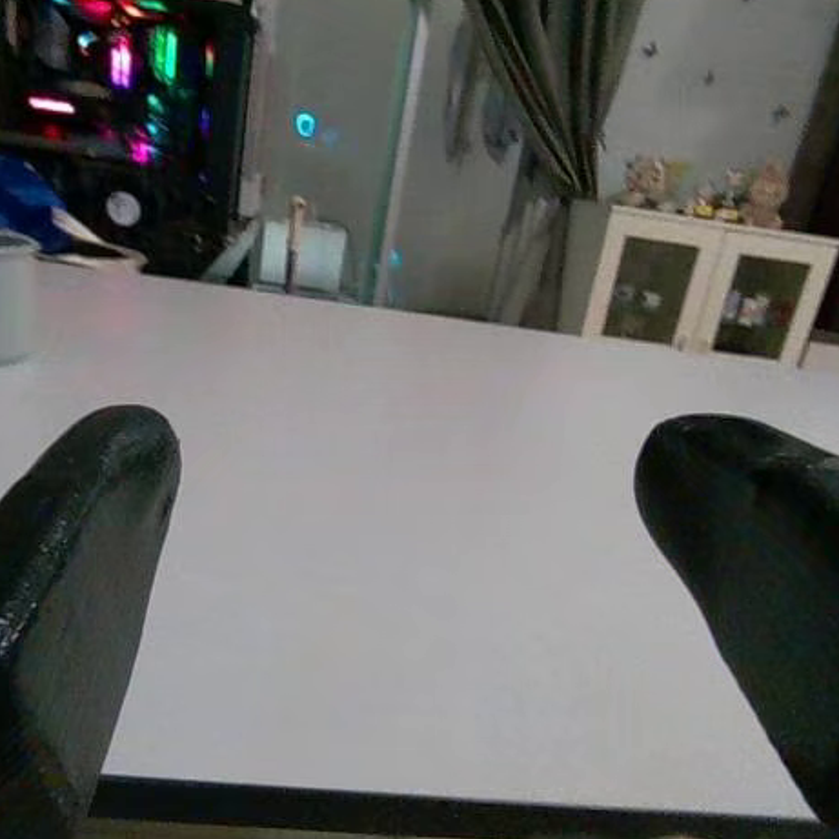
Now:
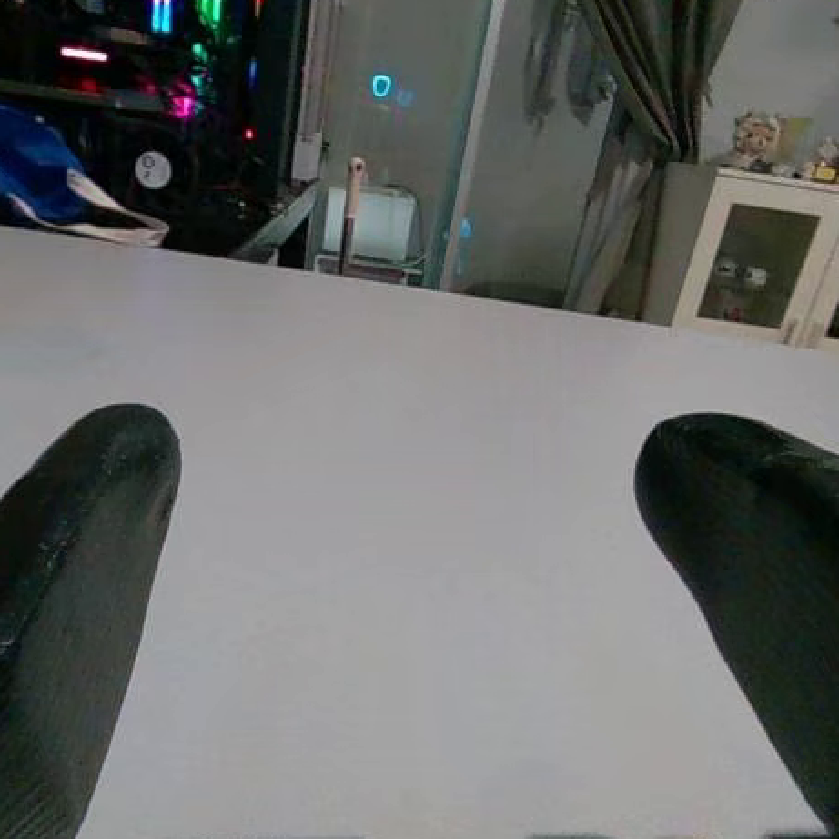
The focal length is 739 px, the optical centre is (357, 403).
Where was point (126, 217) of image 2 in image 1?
[105, 249]
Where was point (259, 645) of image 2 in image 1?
[278, 494]
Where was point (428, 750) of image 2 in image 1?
[378, 533]
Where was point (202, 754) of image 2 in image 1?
[258, 532]
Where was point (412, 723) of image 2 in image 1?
[368, 524]
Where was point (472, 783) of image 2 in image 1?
[402, 545]
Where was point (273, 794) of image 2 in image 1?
[299, 545]
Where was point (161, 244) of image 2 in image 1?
[140, 271]
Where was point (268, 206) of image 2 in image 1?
[221, 239]
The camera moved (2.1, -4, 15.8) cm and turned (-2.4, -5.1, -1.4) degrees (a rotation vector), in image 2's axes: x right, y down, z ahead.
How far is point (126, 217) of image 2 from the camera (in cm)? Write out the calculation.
Same point in image 1: (105, 249)
Lens distortion: small
Without the rotation = (105, 249) rotated by (2.4, 5.1, 1.4) degrees = (179, 216)
Shift in x = 179 - 126 = 53 px
Pixels from centre = 179 - 357 = -178 px
Depth = (focal length · move right - pixels from centre · move ahead) / shift = (739 · 2.1 - (-178) · 15.8) / 53 = (1551.9 - (-2812.4)) / 53 = 4364.3 / 53 = 82.3 cm
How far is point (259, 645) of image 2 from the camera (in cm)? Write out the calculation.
Same point in image 1: (278, 494)
Lens distortion: small
Without the rotation = (278, 494) rotated by (2.4, 5.1, 1.4) degrees = (342, 461)
Shift in y = 461 - 645 = -184 px
Pixels from centre = 461 - 403 = 58 px
Depth = (focal length · move down - pixels from centre · move ahead) / shift = (739 · (-4) - 58 · 15.8) / (-184) = (-2956 - 916.4) / (-184) = -3872.4 / (-184) = 21.0 cm
